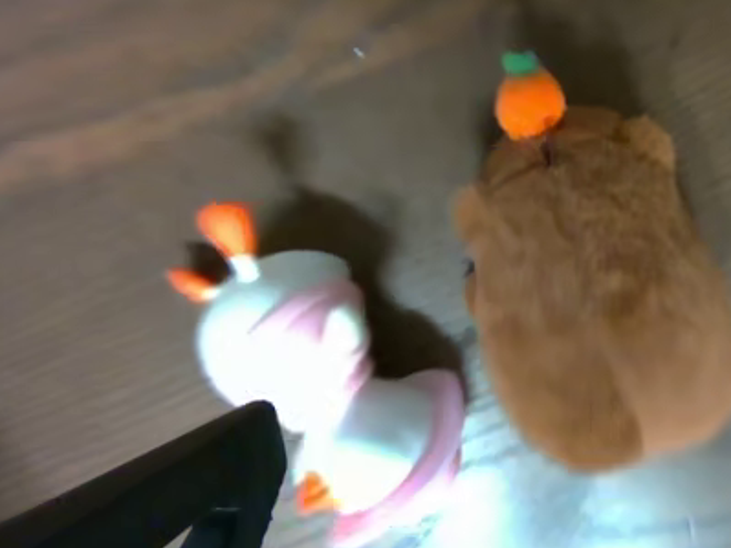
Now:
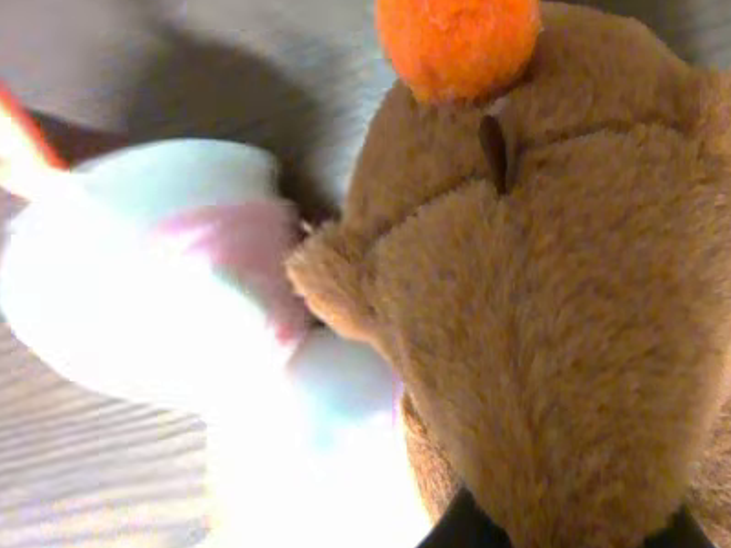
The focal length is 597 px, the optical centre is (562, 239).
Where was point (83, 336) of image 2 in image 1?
[237, 364]
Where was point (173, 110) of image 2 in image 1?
[292, 238]
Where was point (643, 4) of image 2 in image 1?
hidden
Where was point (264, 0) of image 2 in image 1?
[360, 172]
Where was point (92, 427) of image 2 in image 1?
hidden
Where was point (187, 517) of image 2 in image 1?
out of view
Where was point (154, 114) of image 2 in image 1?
[280, 241]
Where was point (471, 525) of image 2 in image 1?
on the gripper
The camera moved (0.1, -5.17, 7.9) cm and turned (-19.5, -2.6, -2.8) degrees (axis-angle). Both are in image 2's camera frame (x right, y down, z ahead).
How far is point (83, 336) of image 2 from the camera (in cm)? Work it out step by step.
Match in image 1: (237, 364)
Lens distortion: small
Corrected for the turn = (237, 364) rotated by (19.5, 2.6, 2.8) degrees = (273, 143)
Shift in y = 143 - 336 = -193 px
Pixels from centre = 143 - 239 = -96 px
Depth = (focal length * move down - pixels from centre * move ahead) / shift = (597 * (-5.17) - (-96) * 7.9) / (-193) = (-3086.49 - (-758.4)) / (-193) = -2328.09 / (-193) = 12.1 cm
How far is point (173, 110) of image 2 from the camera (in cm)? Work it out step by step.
Match in image 1: (292, 238)
Lens distortion: small
Corrected for the turn = (292, 238) rotated by (19.5, 2.6, 2.8) degrees = (314, 15)
Shift in x = 314 - 173 = 141 px
Pixels from centre = 314 - 562 = -248 px
Depth = (focal length * move right - pixels from centre * move ahead) / shift = (597 * 0.1 - (-248) * 7.9) / 141 = (59.7 - (-1959.2)) / 141 = 2018.9 / 141 = 14.3 cm
